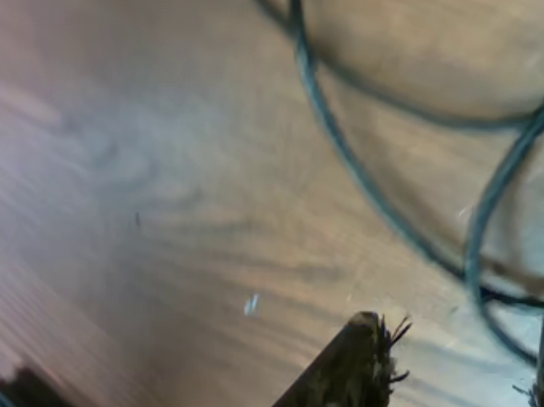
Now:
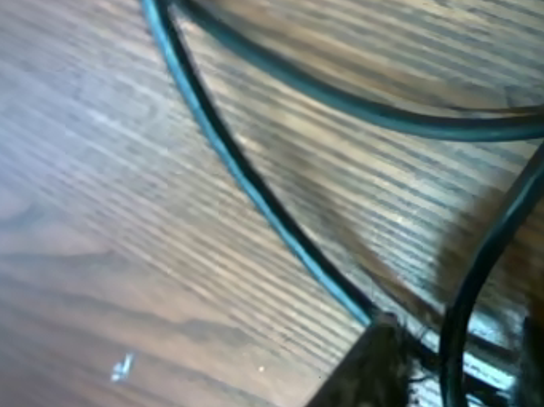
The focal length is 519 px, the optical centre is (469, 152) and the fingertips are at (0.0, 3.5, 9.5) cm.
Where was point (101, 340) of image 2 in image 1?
[237, 285]
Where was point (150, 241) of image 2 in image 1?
[278, 212]
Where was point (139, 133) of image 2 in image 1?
[279, 138]
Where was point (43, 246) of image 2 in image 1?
[201, 220]
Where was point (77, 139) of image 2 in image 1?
[235, 145]
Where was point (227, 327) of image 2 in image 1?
[327, 269]
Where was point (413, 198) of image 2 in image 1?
[452, 171]
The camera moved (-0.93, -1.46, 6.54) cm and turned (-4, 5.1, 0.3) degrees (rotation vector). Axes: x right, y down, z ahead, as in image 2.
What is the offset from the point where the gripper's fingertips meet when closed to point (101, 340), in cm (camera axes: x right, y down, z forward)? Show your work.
Match in image 1: (237, 285)
Lens distortion: small
Without the rotation = (237, 285) rotated by (4, -5.1, -0.3) degrees = (184, 253)
Parallax in y = 253 − 340 = -87 px
Pixels from centre = 253 − 152 = 101 px
Depth = (focal length × move down − pixels from centre × move ahead) / parallax = (519 × (-1.46) − 101 × 6.54) / (-87) = (-757.74 − 660.54) / (-87) = -1418.28 / (-87) = 16.3 cm
Right of the camera ≈ -11.7 cm
Down from the camera ≈ 6.0 cm
From the fingertips = (right, down, depth) − fingertips = (-11.7, 6.0, 16.3) − (0.0, 3.5, 9.5) = (-11.7, 2.5, 6.8) cm
If I closed now, would that point be between the fingertips? no
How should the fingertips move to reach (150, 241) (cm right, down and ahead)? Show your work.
Match in image 1: (278, 212)
Lens distortion: small
Without the rotation = (278, 212) rotated by (4, -5.1, -0.3) degrees = (225, 178)
Parallax in x = 225 − 150 = 75 px
Pixels from centre = 225 − 469 = -244 px
Depth = (focal length × move right − pixels from centre × move ahead) / parallax = (519 × (-0.93) − (-244) × 6.54) / 75 = (-482.67 − (-1595.76)) / 75 = 1113.09 / 75 = 14.8 cm
Right of the camera = (x − centre x) × depth / focal length = (150 − 469) × 14.8 / 519 = -9.1 cm
Down from the camera = (y − centre y) × depth / focal length = (241 − 152) × 14.8 / 519 = 2.5 cm
From the fingertips = (right, down, depth) − fingertips = (-9.1, 2.5, 14.8) − (0.0, 3.5, 9.5) = (-9.1, -1.0, 5.3) cm
If I closed now, would that point be between the fingertips? no
